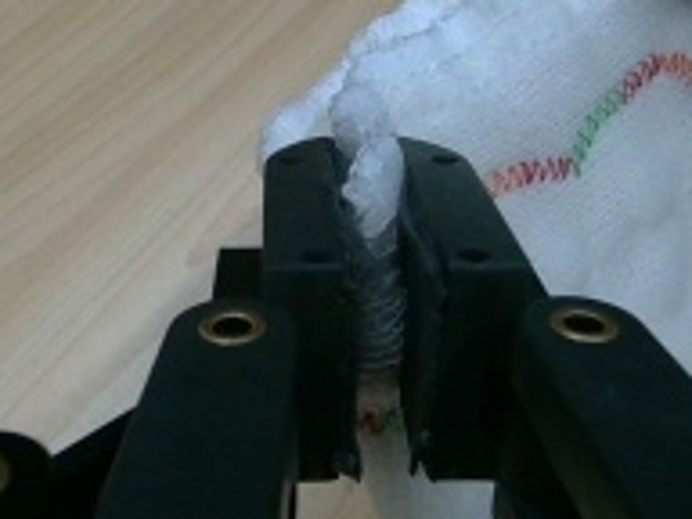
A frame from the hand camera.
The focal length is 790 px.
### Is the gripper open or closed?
The gripper is closed on the material held between its fingers.

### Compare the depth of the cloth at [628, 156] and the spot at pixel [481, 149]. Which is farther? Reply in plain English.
The cloth at [628, 156], by depth.

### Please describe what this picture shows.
The picture shows a black two-fingered gripper pinching part of a white cloth with colourful zigzag stitching, above a light wood-grain surface.

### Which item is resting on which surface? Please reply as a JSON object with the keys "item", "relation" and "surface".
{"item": "white cloth", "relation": "on", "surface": "light wood-grain surface"}

